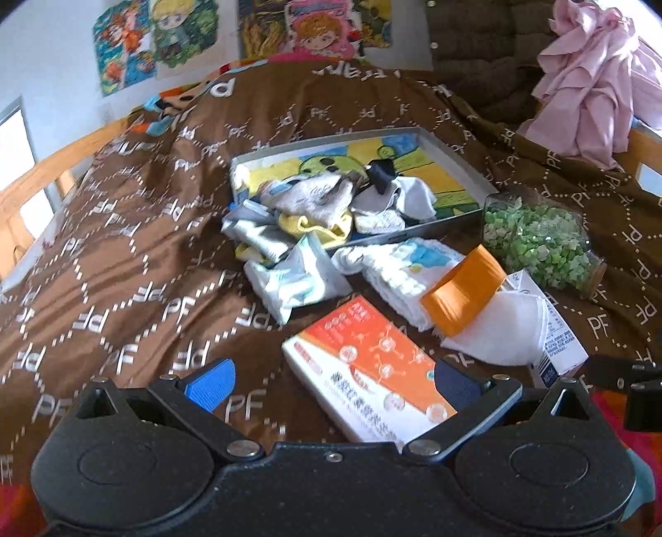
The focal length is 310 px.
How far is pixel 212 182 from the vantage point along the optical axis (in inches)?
18.48

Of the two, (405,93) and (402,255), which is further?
(405,93)

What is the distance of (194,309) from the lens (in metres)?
0.283

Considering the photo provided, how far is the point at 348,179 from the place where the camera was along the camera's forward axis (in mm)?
388

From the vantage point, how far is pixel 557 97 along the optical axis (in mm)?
373

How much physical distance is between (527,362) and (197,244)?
39.1 centimetres

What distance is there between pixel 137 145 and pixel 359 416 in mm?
800

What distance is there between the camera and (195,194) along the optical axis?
0.436m

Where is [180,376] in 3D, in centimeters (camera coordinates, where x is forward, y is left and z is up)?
(23.8, 13.5, -7.9)

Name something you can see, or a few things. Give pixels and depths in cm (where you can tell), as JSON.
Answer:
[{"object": "orange-and-white box", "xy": [368, 364], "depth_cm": 21.8}, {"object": "wooden bed rail", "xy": [41, 174]}, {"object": "shallow picture-printed tray", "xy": [450, 152], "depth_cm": 47.9}, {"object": "orange roll", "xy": [467, 284], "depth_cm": 27.1}, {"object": "flat white cloth", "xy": [504, 330], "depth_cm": 23.1}, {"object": "pale crumpled cloth", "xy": [293, 281], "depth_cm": 30.4}]

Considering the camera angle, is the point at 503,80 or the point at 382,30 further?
the point at 382,30

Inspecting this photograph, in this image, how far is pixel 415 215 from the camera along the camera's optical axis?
0.389 meters

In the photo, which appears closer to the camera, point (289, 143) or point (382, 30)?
point (289, 143)

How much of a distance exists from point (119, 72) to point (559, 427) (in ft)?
4.542

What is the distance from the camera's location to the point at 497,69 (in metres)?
0.543

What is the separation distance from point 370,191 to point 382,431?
286mm

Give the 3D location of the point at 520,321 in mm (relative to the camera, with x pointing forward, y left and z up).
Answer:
(221, -153, -29)

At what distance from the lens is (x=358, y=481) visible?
5.2cm
